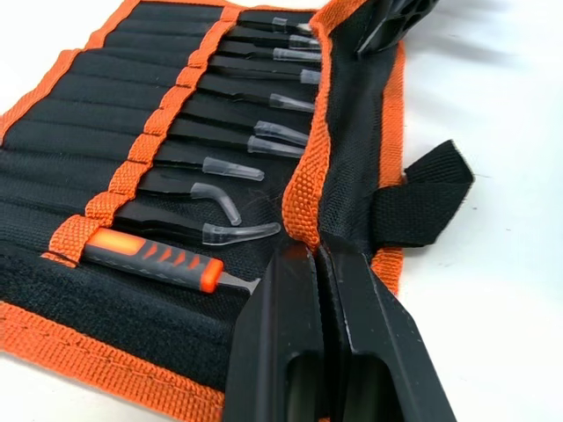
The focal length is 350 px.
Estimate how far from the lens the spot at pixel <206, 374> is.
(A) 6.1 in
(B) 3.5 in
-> B
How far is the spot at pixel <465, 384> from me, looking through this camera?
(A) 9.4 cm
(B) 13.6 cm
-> A
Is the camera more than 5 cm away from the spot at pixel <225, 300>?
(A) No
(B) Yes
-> B
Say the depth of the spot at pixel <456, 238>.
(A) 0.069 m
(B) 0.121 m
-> B
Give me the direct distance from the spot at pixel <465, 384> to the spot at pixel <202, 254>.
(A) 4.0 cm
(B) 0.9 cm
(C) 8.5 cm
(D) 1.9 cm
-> C
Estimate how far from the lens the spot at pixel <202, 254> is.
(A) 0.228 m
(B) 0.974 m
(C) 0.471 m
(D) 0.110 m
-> D
